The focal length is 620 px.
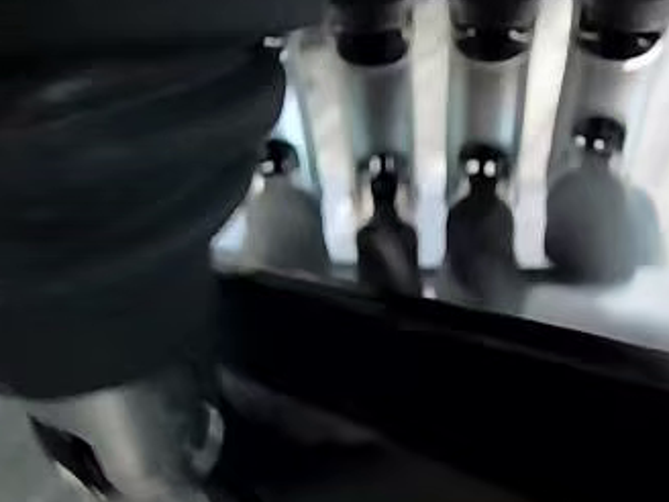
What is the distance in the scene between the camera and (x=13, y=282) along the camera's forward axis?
0.249ft

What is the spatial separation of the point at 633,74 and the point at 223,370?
0.10 meters

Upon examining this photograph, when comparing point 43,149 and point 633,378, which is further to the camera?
point 633,378

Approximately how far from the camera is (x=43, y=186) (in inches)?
2.61

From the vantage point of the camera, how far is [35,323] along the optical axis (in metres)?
0.08

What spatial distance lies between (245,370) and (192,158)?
5.8cm

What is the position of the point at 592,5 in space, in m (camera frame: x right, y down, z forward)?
(0.045, -0.042, 0.102)

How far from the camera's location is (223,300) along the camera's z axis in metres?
0.12

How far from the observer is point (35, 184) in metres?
0.07

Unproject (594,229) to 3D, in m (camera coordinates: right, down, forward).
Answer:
(0.051, -0.004, 0.117)

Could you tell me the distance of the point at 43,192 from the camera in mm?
67

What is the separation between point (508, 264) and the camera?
118 mm

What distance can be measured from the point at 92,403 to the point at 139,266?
0.03 metres

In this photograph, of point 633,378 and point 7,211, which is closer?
point 7,211

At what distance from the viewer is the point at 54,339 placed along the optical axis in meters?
0.08

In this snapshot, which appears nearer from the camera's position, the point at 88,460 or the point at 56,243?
the point at 56,243

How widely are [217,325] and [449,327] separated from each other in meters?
0.04

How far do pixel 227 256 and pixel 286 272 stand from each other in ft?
0.04

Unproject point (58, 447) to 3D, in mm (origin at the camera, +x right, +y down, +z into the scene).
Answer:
(-51, 36, 120)

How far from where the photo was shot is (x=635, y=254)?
128 millimetres
